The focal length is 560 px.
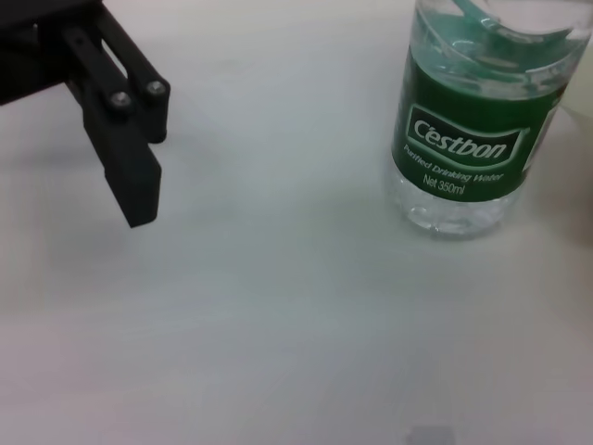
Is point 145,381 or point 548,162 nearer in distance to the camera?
point 145,381

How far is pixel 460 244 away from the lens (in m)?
0.252

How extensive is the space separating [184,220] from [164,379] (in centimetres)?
7.7

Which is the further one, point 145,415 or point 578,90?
point 578,90

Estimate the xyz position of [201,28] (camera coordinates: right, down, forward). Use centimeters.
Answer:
(-6.4, -12.3, 35.5)

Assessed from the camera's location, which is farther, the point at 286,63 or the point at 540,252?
the point at 286,63

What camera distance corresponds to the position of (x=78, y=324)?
0.227 meters

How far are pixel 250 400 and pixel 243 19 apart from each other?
24.9 cm

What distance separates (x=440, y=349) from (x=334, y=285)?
0.050m

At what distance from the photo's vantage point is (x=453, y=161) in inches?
8.45

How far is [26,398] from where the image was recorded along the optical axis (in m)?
0.208

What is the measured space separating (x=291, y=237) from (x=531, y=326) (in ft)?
0.350

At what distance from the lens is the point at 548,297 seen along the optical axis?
0.774 feet

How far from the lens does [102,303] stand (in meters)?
0.233

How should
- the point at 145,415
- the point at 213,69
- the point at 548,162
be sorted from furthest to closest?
1. the point at 213,69
2. the point at 548,162
3. the point at 145,415

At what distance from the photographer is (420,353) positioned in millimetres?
220

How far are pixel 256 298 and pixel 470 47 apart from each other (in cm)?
12.6

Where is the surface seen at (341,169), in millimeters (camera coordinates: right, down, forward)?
(19, -28, 281)

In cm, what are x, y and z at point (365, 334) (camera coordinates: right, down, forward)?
(2.5, 4.4, 22.5)

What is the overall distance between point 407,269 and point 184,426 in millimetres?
110

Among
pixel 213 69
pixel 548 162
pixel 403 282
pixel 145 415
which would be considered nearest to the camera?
pixel 145 415

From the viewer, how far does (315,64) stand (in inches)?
13.13

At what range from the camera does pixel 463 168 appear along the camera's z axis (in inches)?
8.51
